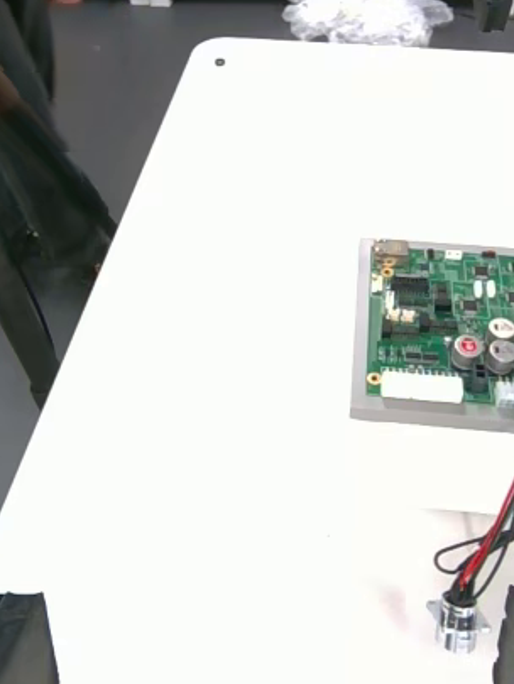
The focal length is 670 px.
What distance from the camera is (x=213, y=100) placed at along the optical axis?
93.4cm

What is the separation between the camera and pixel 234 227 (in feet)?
2.49

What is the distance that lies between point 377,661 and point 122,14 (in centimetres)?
274.9

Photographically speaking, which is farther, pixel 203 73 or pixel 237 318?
pixel 203 73

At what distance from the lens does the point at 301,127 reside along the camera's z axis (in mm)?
882

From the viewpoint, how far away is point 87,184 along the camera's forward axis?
1.11 meters

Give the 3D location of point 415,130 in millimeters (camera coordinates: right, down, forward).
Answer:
(212, -284, 868)

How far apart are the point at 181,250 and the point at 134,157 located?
1393 mm

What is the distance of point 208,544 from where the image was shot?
526 mm

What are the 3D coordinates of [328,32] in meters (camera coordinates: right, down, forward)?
(0.274, -1.188, 2.473)

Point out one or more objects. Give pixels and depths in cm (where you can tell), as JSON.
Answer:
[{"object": "wires", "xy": [509, 500]}, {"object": "socket", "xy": [462, 624], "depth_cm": 43.9}]

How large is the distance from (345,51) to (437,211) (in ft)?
1.31

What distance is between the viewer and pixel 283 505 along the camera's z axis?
21.40 inches

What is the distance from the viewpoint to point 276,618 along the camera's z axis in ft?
1.60

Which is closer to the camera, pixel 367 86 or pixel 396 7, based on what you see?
pixel 367 86

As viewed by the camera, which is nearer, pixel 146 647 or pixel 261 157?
pixel 146 647

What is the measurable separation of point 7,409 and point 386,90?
43.33 inches

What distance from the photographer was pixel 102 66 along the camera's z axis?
2373 mm
